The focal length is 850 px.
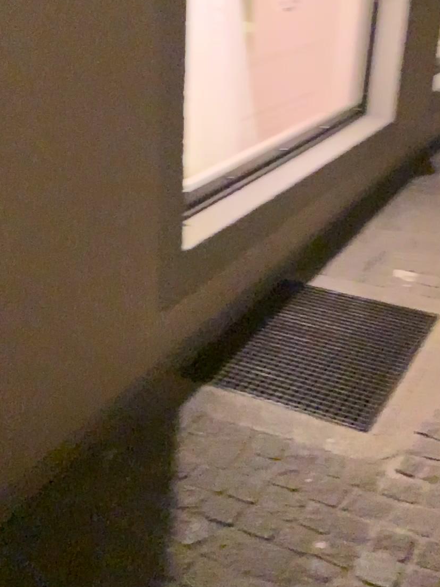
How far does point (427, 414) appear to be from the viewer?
8.48 feet

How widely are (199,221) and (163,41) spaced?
0.76m

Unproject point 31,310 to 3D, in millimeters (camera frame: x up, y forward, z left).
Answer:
(-40, 2063, 461)

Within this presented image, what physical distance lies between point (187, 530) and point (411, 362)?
1159 mm

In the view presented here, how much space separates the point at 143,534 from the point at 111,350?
24.6 inches

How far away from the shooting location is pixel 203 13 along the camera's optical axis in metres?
4.45

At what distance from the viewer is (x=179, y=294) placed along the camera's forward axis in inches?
114

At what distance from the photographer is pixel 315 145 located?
4105 mm

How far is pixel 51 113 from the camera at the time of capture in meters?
1.97

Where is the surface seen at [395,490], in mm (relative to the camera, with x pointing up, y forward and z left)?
(-510, 2235, -456)

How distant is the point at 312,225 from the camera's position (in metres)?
3.91

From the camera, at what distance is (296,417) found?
2.55 meters

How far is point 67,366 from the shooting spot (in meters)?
2.27

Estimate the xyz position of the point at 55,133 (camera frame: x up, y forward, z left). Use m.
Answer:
(0.38, 2.00, 0.39)

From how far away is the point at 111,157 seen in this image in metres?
2.27

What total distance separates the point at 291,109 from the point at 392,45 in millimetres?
893

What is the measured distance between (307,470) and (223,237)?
1084mm
